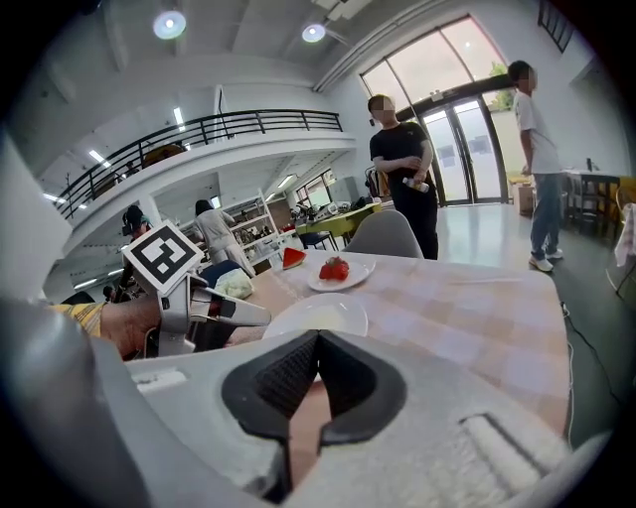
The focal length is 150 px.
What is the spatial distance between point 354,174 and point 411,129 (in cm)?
384.9

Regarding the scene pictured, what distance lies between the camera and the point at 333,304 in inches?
9.12

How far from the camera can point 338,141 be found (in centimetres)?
356.7

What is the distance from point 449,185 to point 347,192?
9.213ft

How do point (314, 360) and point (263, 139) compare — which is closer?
point (314, 360)

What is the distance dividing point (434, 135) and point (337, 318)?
449.5 cm

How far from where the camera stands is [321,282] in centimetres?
30.5

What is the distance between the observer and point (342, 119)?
3627 mm

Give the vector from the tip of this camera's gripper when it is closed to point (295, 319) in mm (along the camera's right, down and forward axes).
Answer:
(-29, 51, 117)

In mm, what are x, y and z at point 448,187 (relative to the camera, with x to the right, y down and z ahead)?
(3102, -1595, 2754)

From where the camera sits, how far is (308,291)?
0.995ft

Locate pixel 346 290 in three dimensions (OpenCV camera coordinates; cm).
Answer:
(4.9, 6.5, 26.0)

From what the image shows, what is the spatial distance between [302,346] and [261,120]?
424.1cm

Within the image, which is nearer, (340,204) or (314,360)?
(314,360)

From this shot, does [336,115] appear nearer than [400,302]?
No

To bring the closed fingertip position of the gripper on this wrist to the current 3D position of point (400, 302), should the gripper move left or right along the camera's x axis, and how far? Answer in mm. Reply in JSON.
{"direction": "right", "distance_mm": 119}

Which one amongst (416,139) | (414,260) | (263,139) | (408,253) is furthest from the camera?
(263,139)

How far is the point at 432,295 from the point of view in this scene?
16.9 centimetres

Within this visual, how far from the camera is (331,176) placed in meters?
4.962

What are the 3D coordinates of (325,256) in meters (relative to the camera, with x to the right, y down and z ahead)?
(0.021, 0.009, 0.459)

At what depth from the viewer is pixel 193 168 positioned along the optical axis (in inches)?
77.28

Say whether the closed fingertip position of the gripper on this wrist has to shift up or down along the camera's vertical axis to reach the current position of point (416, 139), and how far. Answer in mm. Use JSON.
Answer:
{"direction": "up", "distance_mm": 878}

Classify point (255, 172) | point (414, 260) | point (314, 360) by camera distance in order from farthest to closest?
1. point (255, 172)
2. point (414, 260)
3. point (314, 360)

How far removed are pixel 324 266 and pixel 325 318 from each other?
0.128 meters

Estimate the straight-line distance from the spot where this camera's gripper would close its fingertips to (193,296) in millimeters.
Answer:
134

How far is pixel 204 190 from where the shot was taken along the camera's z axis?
2.905m

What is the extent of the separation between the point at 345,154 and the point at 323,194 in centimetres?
156.5
